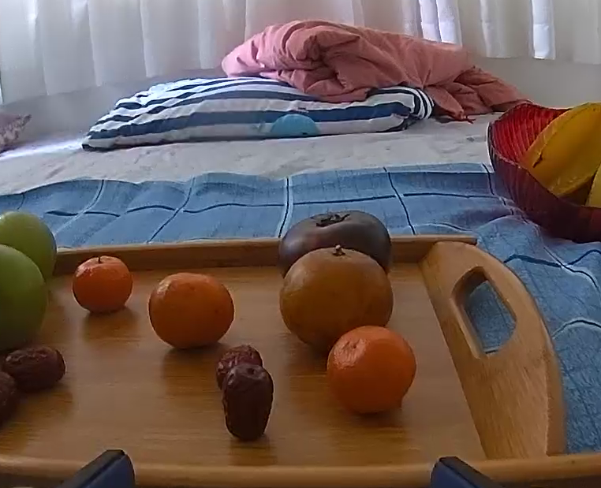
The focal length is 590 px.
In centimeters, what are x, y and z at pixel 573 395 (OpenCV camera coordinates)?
(12.0, 6.3, 23.2)

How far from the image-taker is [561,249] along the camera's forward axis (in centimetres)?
43.1

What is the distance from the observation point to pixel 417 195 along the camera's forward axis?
0.589 meters

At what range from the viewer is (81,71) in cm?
169.1

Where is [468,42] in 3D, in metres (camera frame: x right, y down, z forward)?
(0.488, -0.600, 1.617)

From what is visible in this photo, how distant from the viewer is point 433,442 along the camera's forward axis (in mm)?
211

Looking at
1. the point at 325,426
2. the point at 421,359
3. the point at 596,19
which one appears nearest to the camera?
the point at 325,426

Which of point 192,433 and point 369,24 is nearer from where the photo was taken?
point 192,433

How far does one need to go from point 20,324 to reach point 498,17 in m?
1.670

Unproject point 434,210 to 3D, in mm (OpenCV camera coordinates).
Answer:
(125, -33, 542)

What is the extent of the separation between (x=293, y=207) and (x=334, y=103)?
0.641m

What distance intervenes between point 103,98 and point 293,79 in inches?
31.14

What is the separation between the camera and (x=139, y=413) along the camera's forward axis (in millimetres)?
241

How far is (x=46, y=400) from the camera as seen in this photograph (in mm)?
252

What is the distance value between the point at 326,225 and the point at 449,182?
32.5 cm

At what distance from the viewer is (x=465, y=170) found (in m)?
0.638

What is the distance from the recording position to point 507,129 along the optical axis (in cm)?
56.5

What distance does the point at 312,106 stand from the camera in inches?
45.35

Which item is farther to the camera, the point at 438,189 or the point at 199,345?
the point at 438,189

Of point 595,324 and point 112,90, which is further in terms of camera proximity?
point 112,90

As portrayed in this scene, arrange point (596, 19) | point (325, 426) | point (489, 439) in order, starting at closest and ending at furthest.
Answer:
point (489, 439) < point (325, 426) < point (596, 19)

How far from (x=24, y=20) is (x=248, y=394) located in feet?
6.063

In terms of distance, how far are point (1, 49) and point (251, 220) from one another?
158.0 cm
